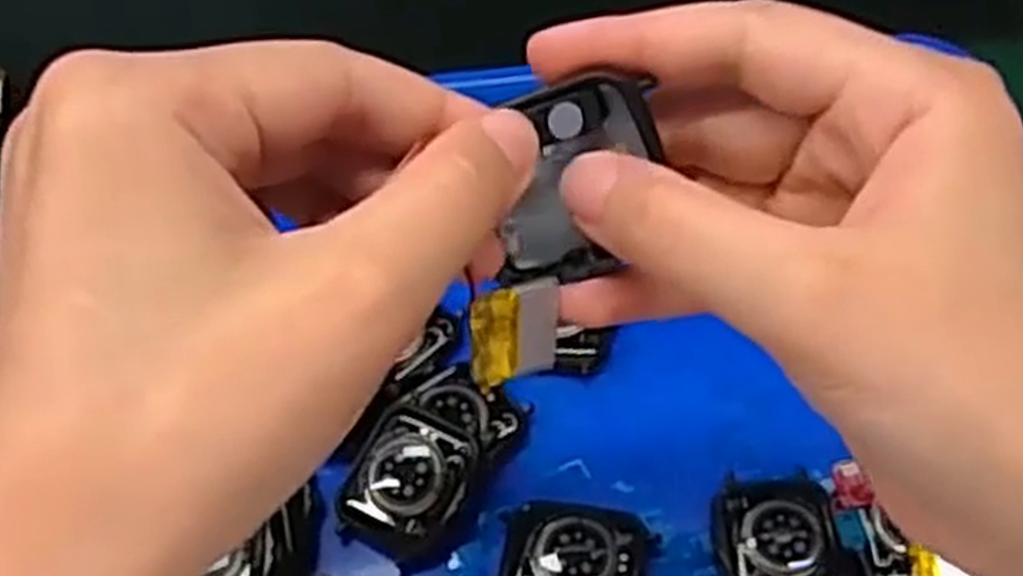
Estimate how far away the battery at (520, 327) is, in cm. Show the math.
Edges: (500, 286), (500, 386)
True size ≈ 1.9 cm
Size in pixels = 386 - 286 = 100 px
Focal length ≈ 1150 px
Distance from the camera = focal length · true size / size in pixels = 1150 · 1.9 / 100 = 21.9 cm
